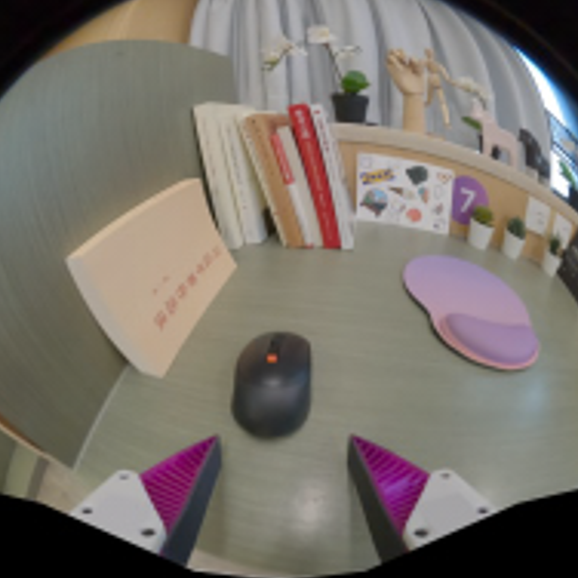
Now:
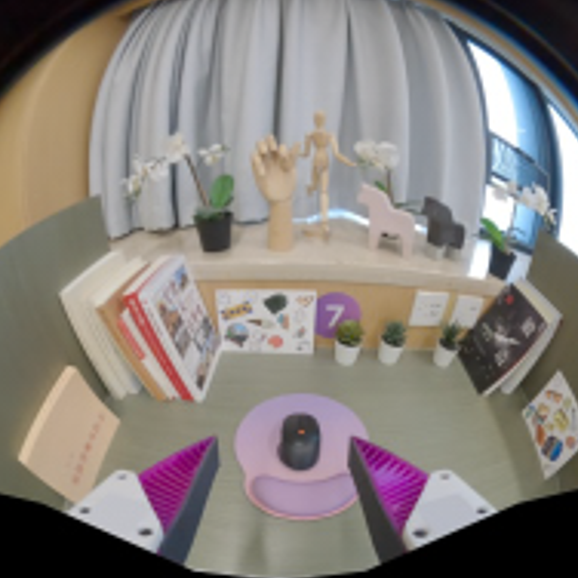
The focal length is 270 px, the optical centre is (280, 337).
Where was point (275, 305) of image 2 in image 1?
[416, 177]
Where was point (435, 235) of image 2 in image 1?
[531, 159]
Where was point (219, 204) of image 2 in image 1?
[356, 87]
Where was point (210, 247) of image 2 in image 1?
[348, 118]
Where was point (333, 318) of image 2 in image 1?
[466, 202]
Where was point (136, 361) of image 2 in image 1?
[280, 186]
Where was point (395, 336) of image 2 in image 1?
[519, 229]
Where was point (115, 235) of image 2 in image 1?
hidden
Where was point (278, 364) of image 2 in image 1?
[419, 235]
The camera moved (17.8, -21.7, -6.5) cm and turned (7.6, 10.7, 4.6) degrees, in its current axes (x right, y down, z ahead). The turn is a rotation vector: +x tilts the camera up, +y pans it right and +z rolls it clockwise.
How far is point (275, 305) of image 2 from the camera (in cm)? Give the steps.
Match in image 1: (416, 177)
Lens distortion: too large to triangulate
Depth: about 56.9 cm
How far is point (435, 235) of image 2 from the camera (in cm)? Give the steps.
Match in image 1: (531, 159)
Lens distortion: too large to triangulate
Depth: about 52.5 cm
